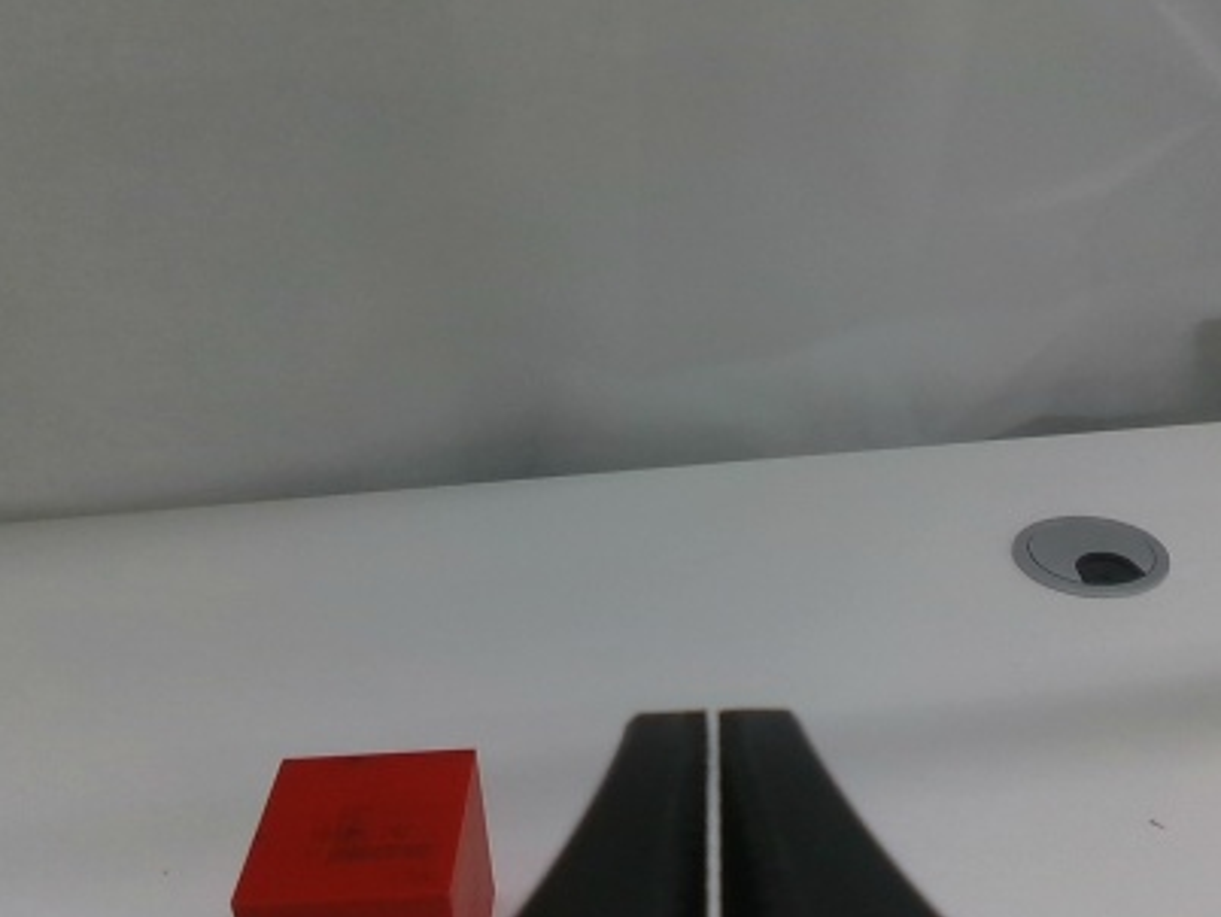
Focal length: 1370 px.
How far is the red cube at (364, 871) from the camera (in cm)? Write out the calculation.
Real span ≈ 6.2 cm
Endpoints: (241, 871), (490, 871)
Apparent span = 490 - 241 = 249 px
Depth = focal length · real span / apparent span = 1370 · 6.2 / 249 = 34.1 cm
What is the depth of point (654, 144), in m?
0.567
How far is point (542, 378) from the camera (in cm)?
60.7
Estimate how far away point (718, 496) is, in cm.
57.0
